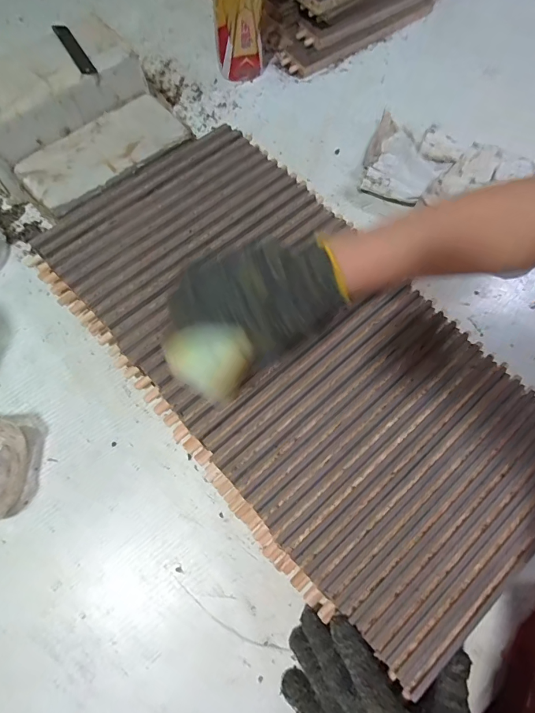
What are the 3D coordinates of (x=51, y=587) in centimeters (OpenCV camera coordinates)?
(-20.9, 22.4, 37.3)

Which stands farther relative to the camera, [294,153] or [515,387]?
[294,153]

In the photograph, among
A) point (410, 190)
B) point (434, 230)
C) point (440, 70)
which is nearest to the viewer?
point (434, 230)

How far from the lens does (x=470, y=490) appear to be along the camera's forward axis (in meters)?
0.37

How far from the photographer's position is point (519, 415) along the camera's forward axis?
0.39 meters

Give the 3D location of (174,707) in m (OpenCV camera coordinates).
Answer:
(-0.084, 0.316, 0.346)

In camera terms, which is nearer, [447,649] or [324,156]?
[447,649]

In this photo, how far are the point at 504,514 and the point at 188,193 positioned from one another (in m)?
0.48

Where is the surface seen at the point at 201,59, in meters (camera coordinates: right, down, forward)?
(-0.106, -0.476, 0.615)

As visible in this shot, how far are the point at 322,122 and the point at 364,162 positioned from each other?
9.7 centimetres

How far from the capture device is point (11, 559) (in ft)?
1.24

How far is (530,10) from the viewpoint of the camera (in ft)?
2.19

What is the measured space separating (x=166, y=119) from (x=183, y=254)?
19.2 centimetres

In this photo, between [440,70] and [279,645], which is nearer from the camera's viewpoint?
[279,645]

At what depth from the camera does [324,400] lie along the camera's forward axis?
391 millimetres

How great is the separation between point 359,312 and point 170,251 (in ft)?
0.73

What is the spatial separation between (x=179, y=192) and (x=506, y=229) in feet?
1.16

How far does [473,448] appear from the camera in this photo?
1.248 feet

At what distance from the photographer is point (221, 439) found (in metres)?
0.37

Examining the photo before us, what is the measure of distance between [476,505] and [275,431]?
7.93 inches

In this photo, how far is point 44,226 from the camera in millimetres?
502

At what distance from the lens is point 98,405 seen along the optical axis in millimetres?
429

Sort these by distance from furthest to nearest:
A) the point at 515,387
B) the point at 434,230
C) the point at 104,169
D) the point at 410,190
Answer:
1. the point at 410,190
2. the point at 104,169
3. the point at 515,387
4. the point at 434,230
